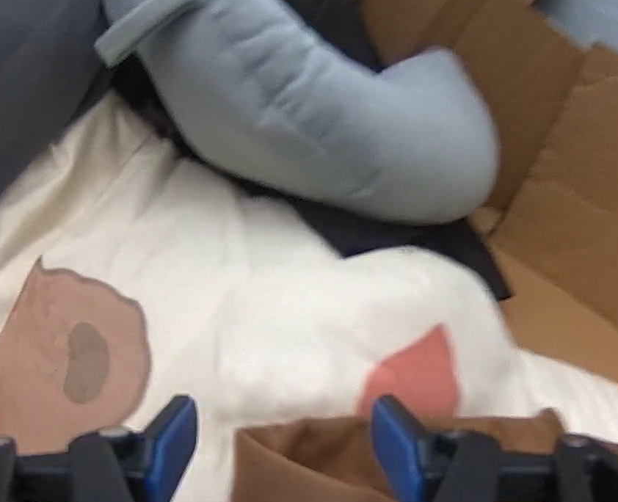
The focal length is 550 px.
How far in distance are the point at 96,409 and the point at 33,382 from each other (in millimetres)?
32

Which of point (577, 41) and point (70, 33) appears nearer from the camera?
point (70, 33)

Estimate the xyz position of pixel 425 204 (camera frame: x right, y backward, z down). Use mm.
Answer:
(64, -293, -26)

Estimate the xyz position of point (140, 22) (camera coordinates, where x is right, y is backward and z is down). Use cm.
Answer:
(-7.2, -21.2, -10.1)

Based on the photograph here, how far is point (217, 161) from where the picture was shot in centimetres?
28.3

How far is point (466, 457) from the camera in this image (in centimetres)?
8.7

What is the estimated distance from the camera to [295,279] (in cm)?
25.5

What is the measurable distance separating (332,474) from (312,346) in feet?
0.19

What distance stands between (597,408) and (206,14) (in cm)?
33.7

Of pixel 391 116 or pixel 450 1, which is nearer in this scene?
pixel 391 116

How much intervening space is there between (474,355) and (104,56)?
23.7cm

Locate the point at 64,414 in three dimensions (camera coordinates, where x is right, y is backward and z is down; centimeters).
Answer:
(-10.4, -20.6, 6.9)

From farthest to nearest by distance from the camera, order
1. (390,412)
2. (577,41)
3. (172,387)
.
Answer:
(577,41)
(172,387)
(390,412)

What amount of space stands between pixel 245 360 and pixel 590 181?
0.34m

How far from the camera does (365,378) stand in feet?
0.78

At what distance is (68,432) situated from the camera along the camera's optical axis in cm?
20.4

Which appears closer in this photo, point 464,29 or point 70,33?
point 70,33

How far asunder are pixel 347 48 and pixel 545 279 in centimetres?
27.7

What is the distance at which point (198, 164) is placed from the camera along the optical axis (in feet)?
1.02

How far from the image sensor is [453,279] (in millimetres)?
289

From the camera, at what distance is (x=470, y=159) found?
1.024 ft

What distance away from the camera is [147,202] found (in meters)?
0.27

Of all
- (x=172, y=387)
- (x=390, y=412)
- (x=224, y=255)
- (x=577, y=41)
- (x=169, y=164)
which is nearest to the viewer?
(x=390, y=412)
